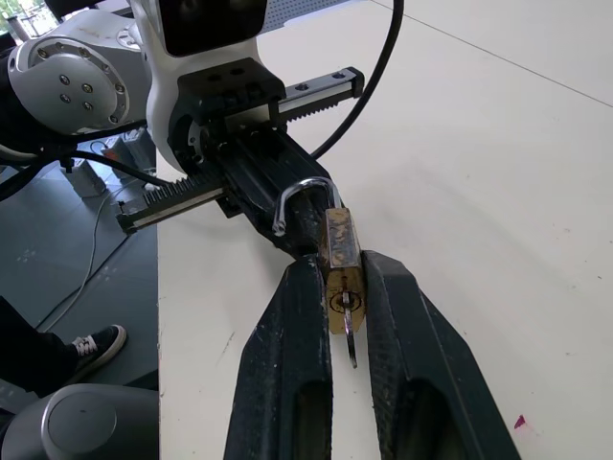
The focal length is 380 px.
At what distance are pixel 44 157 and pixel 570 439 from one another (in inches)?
12.66

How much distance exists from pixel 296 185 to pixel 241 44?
0.226 ft

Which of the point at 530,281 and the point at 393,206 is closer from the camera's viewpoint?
the point at 530,281

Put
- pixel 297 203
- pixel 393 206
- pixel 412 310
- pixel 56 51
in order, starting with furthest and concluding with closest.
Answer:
1. pixel 393 206
2. pixel 56 51
3. pixel 297 203
4. pixel 412 310

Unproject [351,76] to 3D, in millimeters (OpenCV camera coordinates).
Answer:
(23, -73, 180)

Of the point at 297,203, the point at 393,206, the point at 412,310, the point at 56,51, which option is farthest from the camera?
the point at 393,206

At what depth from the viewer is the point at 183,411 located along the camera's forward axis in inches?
7.90

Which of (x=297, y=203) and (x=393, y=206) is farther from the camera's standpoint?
(x=393, y=206)

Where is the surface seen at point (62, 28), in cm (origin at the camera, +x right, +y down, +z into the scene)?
(-13.2, -11.1, 20.6)

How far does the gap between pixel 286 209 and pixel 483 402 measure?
8.0 centimetres

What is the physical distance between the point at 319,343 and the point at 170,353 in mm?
192

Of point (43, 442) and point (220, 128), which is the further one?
point (43, 442)

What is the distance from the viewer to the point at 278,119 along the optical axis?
15.6 cm

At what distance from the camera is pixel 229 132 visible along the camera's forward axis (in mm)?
145

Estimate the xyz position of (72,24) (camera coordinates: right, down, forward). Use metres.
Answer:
(-0.128, -0.114, 0.208)

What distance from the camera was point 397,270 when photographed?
0.270 ft

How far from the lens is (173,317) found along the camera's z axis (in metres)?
0.247

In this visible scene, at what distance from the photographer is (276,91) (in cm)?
14.9

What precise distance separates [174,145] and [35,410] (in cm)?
32.7

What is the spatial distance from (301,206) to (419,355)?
0.072m

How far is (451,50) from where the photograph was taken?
430 mm

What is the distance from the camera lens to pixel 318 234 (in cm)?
11.8

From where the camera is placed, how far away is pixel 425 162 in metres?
0.298
